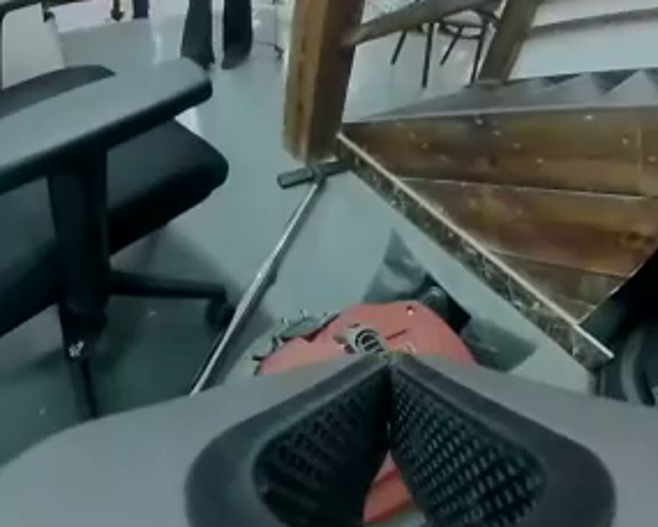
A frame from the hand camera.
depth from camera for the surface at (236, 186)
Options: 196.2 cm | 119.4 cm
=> 119.4 cm
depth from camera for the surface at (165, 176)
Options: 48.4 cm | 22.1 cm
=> 48.4 cm
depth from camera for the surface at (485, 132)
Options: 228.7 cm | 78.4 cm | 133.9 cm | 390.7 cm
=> 78.4 cm
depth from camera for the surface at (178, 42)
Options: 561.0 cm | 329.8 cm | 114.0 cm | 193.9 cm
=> 193.9 cm
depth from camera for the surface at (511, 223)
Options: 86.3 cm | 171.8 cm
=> 86.3 cm
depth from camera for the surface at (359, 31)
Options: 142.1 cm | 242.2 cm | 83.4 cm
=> 83.4 cm
